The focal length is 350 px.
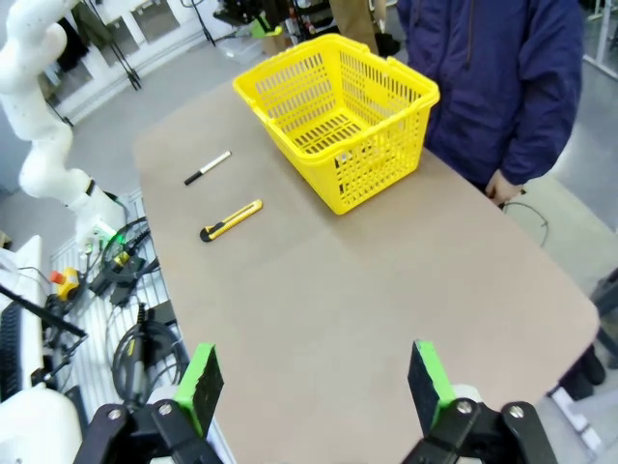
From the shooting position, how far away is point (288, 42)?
2617mm

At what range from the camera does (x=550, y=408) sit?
1.006 m

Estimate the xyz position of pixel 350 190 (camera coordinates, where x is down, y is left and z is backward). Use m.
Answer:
(-0.083, -0.068, -0.584)

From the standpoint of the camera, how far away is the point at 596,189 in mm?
1468

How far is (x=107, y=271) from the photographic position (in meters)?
0.890

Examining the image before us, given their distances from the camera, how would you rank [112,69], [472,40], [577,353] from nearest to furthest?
[577,353] → [472,40] → [112,69]

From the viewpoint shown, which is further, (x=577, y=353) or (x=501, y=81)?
(x=501, y=81)

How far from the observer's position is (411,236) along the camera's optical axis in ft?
1.924

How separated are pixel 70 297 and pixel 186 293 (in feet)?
1.822

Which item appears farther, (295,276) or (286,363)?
(295,276)

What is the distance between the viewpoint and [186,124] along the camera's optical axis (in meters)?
0.986

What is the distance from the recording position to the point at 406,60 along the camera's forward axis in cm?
244.4

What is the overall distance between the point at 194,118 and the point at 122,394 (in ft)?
2.632

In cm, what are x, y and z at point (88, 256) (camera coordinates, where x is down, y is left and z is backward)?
(5.1, 69.1, -94.3)

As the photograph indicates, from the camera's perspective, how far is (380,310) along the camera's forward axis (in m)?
0.529

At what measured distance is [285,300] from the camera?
1.906 feet

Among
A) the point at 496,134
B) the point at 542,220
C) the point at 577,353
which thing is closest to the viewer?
the point at 577,353

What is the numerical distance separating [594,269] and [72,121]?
5138 mm

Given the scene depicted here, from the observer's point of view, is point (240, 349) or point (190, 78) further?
point (190, 78)

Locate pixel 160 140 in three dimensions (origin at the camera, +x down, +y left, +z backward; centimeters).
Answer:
(-30.4, 45.5, -97.7)

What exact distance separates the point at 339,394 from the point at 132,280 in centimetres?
66.0

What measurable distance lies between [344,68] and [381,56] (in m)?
2.154

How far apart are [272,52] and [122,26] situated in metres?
2.323
